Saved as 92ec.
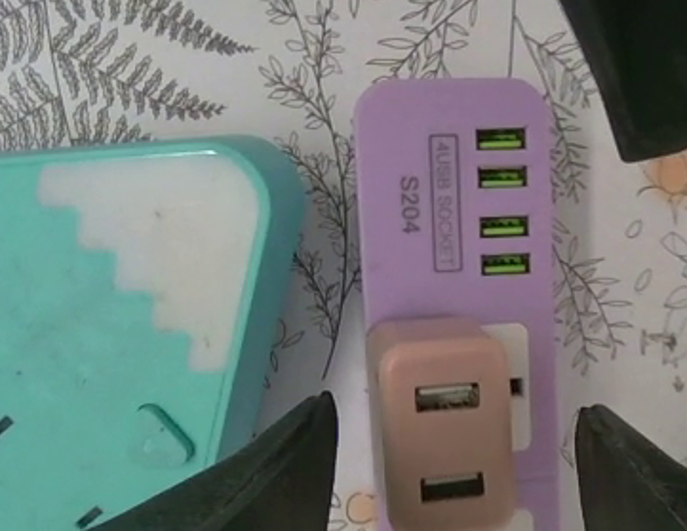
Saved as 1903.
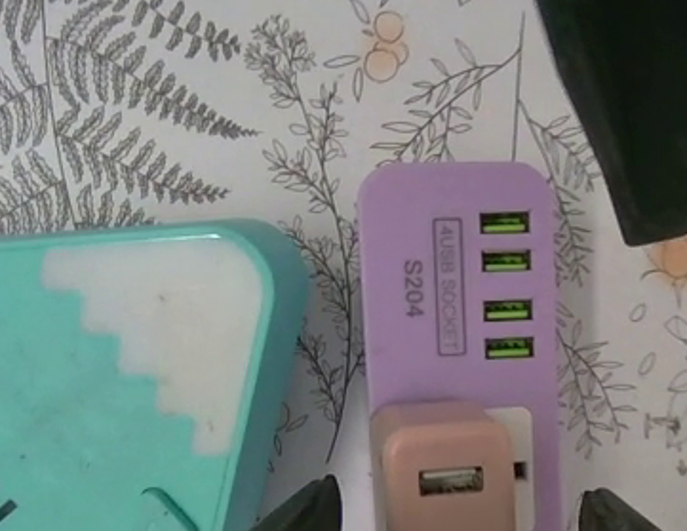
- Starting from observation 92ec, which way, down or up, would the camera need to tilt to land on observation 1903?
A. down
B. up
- B. up
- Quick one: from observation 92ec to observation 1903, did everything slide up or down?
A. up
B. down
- B. down
